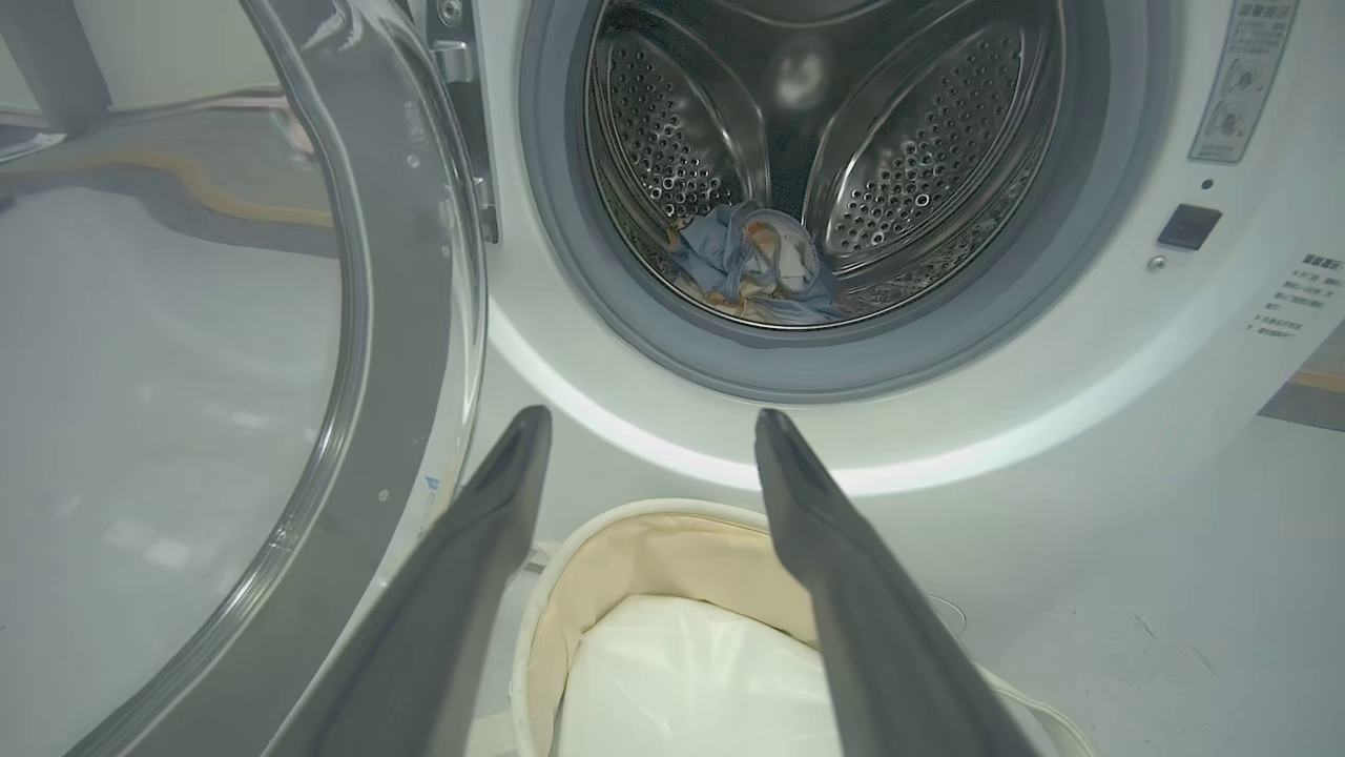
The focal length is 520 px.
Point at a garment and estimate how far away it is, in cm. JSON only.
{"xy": [744, 250], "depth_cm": 45.7}
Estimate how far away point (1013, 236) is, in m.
0.294
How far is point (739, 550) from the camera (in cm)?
42.8
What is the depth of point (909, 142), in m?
0.543
